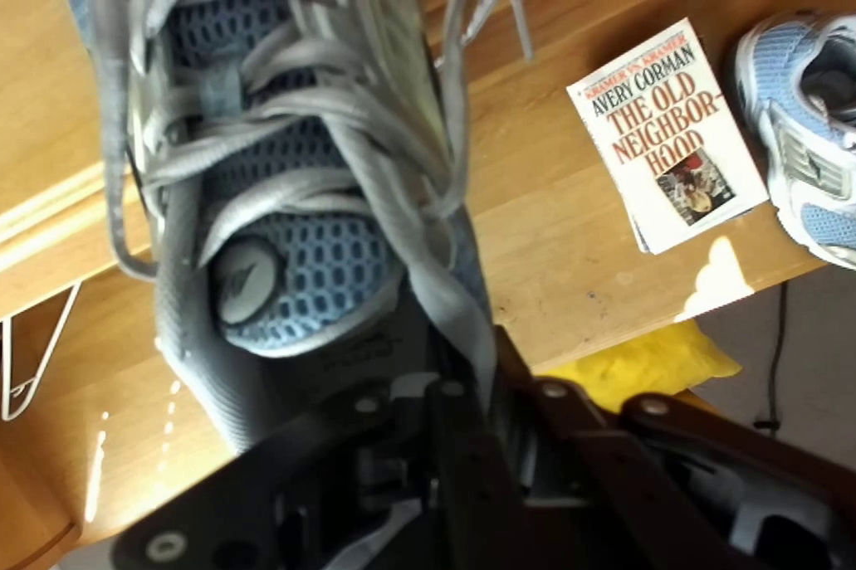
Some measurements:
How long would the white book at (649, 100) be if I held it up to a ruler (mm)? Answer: approximately 175mm
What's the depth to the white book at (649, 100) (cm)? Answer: approximately 53.5cm
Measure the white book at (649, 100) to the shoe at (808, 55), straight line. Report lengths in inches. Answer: approximately 4.4in
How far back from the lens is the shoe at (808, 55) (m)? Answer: approximately 0.468m
